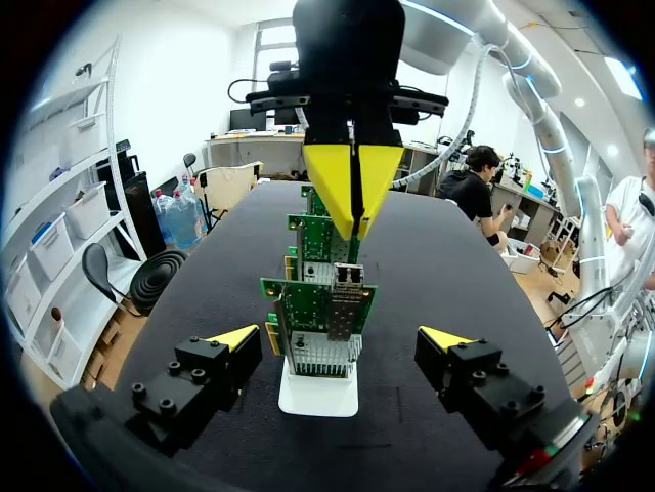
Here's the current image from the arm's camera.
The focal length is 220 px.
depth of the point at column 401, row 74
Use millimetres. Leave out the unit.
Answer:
2104
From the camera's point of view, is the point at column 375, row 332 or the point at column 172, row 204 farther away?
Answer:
point at column 172, row 204
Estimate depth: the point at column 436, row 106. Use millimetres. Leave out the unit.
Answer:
116
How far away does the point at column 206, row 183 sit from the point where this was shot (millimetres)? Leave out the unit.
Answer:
1161
